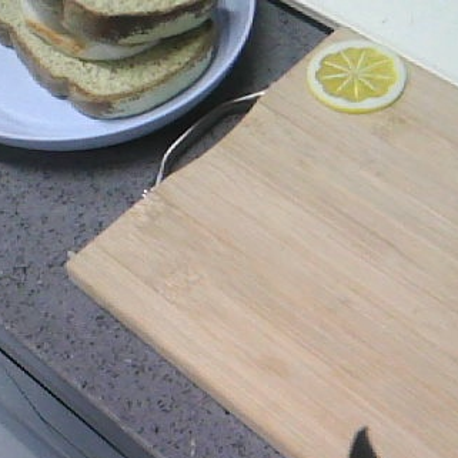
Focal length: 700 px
Would a person carrying the lemon over to the bread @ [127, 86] have to move it toward the right or the left side of the photo? Answer: left
Would you say the lemon is wider than 3.2 cm? Write 1 for yes and 0 for no. Answer: 1
